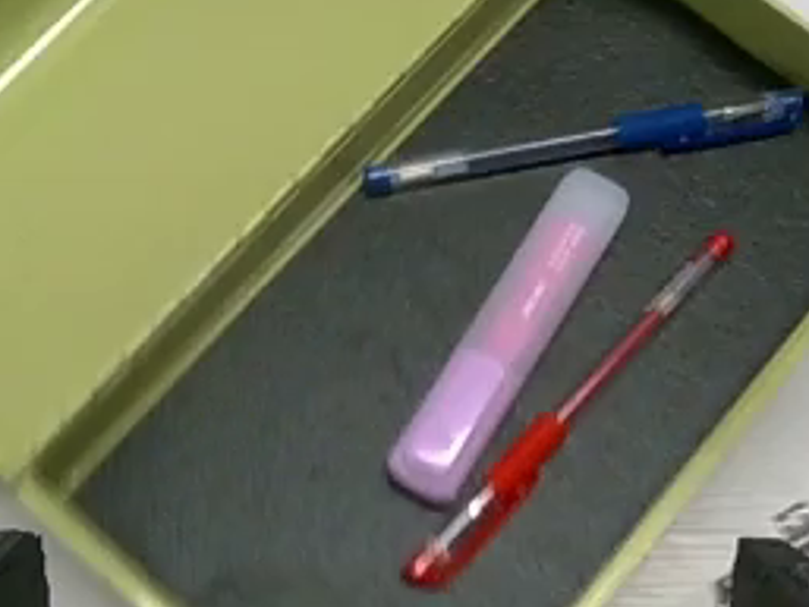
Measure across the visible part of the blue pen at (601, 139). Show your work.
True size: about 14.7 cm
Edge pixels: (364, 175), (803, 110)
Size in pixels = sqrt((803 - 364)^2 + (175 - 110)^2) = 444 px
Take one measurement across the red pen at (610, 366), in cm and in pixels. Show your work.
True size: about 14.9 cm
Edge pixels: (418, 586), (727, 233)
Size in pixels = sqrt((727 - 418)^2 + (586 - 233)^2) = 469 px
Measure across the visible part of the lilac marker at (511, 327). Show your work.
True size: about 11.9 cm
Edge pixels: (411, 493), (602, 178)
Size in pixels = sqrt((602 - 411)^2 + (493 - 178)^2) = 368 px
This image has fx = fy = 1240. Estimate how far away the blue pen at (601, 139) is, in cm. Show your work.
Depth = focal length * true size / size in pixels = 1240 * 14.7 / 444 = 41.1 cm
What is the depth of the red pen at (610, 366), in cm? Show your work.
Depth = focal length * true size / size in pixels = 1240 * 14.9 / 469 = 39.4 cm
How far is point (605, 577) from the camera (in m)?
0.34
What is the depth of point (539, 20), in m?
0.42
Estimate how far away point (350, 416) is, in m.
0.38
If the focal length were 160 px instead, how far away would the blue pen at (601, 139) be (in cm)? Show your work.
Depth = focal length * true size / size in pixels = 160 * 14.7 / 444 = 5.3 cm
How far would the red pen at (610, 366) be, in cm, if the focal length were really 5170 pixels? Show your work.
Depth = focal length * true size / size in pixels = 5170 * 14.9 / 469 = 164.2 cm
